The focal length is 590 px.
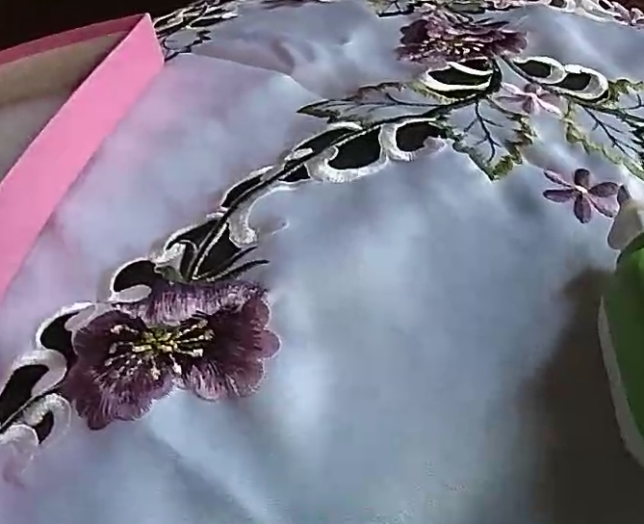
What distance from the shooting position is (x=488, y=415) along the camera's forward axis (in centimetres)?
13.3

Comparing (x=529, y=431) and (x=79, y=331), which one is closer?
(x=529, y=431)

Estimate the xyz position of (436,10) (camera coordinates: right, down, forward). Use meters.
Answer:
(0.061, -0.145, 0.310)

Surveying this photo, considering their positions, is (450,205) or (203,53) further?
(203,53)

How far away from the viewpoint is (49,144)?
0.199m

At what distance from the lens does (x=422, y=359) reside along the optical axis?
145 millimetres

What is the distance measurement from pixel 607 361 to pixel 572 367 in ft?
0.040

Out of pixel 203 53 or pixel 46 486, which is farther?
pixel 203 53

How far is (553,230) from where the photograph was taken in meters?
0.176

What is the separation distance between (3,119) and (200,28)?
0.393 feet

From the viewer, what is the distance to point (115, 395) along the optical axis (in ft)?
0.473

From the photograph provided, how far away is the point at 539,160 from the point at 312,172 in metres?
0.080

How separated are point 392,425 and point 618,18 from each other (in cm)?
30.8

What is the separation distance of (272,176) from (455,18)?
0.166 meters

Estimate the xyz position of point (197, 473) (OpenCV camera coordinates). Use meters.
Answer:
(-0.029, 0.047, 0.127)

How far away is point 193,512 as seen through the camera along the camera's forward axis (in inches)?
4.73

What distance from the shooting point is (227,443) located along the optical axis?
0.132 meters

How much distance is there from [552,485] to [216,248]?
4.61 inches

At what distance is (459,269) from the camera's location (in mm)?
166

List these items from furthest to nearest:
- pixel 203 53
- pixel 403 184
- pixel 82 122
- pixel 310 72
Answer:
pixel 203 53 → pixel 310 72 → pixel 82 122 → pixel 403 184

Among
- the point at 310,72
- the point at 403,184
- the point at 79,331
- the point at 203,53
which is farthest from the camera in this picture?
the point at 203,53

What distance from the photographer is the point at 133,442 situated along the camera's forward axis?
0.133 meters

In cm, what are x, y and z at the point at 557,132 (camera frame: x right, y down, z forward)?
(8.9, -5.4, 21.4)
